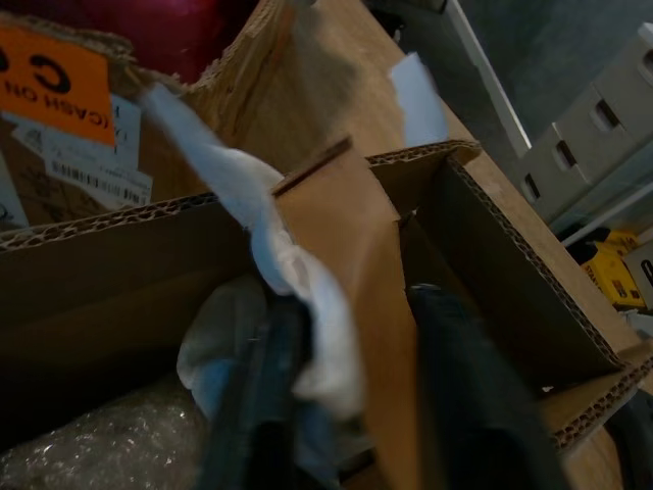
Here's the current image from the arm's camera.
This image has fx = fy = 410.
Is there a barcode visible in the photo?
Yes, there is.

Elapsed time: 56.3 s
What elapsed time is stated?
56.3 s

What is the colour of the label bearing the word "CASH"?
The label is orange.

The point at <296, 362> is it farther from camera than the point at <602, 463>?
no

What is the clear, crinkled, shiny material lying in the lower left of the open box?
It is clear plastic wrapping.

Relative to the camera, is the point at <611, 148> nearer than the point at <421, 336>?
no

